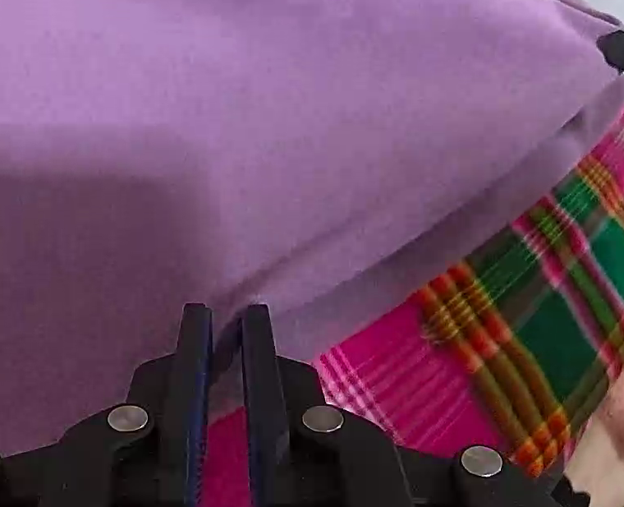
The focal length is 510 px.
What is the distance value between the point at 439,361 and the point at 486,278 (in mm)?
43

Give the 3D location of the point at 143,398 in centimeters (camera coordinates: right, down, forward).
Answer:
(-3.1, 2.8, 9.0)

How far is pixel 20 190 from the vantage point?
12.8 cm

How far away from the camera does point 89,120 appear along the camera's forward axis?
141 millimetres

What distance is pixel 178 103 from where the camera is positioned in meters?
0.154

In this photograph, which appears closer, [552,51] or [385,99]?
[385,99]

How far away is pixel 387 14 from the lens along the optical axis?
192mm

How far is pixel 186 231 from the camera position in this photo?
144 mm

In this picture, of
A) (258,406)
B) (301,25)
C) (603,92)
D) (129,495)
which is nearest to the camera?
(129,495)

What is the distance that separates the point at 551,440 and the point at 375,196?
0.120 meters

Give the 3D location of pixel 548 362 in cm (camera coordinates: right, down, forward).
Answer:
(9.8, 4.6, 18.9)

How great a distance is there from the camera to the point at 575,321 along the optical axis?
204 millimetres

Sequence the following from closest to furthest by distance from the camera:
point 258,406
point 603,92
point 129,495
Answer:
point 129,495 < point 258,406 < point 603,92

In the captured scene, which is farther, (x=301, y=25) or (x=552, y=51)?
(x=552, y=51)

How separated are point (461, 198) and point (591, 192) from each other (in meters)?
0.113

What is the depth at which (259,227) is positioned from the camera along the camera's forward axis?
6.00 inches

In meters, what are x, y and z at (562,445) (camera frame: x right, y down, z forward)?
(0.102, 0.079, 0.176)

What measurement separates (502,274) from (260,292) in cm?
10.7

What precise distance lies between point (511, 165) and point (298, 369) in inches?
5.79

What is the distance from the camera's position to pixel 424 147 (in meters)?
0.185

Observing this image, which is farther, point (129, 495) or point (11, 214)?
point (11, 214)

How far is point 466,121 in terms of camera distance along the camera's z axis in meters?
0.196

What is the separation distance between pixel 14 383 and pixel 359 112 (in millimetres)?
143
